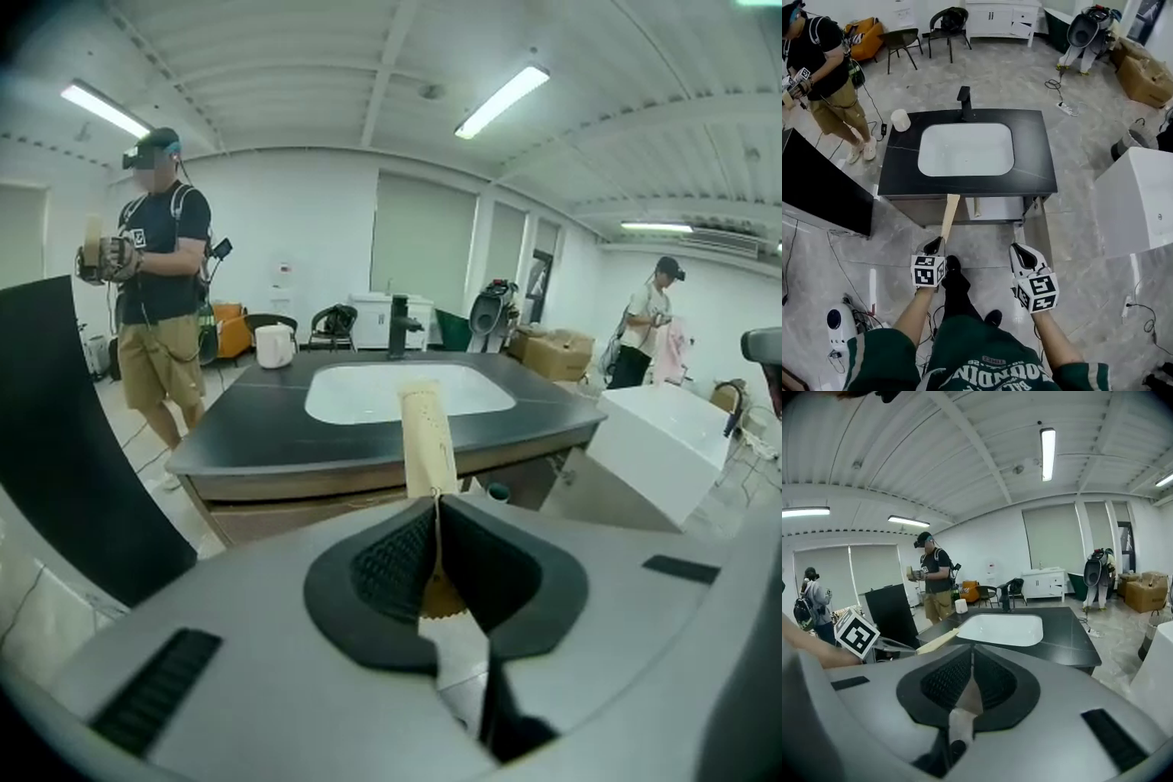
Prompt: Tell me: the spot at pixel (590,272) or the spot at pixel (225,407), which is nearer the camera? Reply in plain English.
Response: Between the spot at pixel (590,272) and the spot at pixel (225,407), the one that comes first in depth is the spot at pixel (225,407).

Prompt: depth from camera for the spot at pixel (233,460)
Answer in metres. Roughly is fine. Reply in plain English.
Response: The depth at the spot at pixel (233,460) is 0.3 m.

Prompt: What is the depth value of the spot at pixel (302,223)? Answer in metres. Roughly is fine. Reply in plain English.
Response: The camera is separated from the spot at pixel (302,223) by 2.5 m.

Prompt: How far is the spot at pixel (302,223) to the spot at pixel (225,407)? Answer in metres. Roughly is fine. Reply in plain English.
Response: The distance from the spot at pixel (302,223) to the spot at pixel (225,407) is 3.1 m.

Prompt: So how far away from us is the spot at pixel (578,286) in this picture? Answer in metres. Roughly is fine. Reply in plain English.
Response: As far as I can tell, the spot at pixel (578,286) is 3.5 m from the camera.

